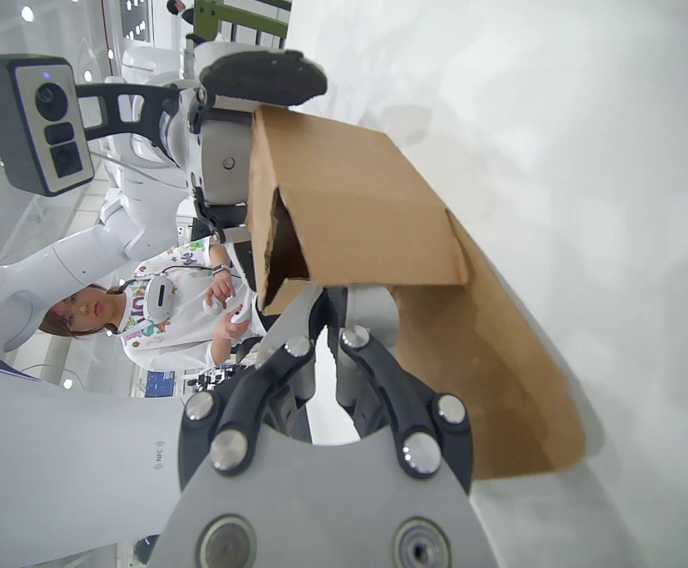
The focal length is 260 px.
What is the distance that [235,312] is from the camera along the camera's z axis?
2.906 ft

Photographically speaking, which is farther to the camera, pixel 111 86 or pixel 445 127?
pixel 111 86

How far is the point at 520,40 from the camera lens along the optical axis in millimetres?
81

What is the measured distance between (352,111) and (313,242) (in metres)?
0.16

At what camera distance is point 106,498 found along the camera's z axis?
0.987ft

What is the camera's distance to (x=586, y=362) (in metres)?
0.07

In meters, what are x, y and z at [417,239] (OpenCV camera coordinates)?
(0.032, -0.012, 0.105)

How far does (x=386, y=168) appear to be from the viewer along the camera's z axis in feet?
0.41

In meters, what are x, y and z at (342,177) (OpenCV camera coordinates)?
(0.001, -0.038, 0.108)

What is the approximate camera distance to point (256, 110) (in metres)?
0.13

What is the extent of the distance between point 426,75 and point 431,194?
6.2cm

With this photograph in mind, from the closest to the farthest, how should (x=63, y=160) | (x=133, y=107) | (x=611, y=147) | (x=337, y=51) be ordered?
1. (x=611, y=147)
2. (x=63, y=160)
3. (x=133, y=107)
4. (x=337, y=51)

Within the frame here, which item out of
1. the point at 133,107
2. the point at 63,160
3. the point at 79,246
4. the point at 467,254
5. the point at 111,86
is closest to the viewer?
the point at 467,254

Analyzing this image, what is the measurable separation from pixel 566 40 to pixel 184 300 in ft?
3.31

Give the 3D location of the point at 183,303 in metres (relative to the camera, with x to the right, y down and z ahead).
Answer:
(-0.533, 0.118, 0.854)

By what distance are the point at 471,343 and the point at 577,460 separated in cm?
4.8

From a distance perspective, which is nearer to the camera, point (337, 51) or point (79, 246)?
point (337, 51)

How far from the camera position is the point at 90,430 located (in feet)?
1.07

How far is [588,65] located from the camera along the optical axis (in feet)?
0.21

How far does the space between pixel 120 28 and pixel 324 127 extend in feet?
23.49

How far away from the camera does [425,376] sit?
130 mm

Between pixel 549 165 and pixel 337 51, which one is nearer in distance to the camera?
pixel 549 165

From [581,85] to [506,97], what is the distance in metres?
0.03
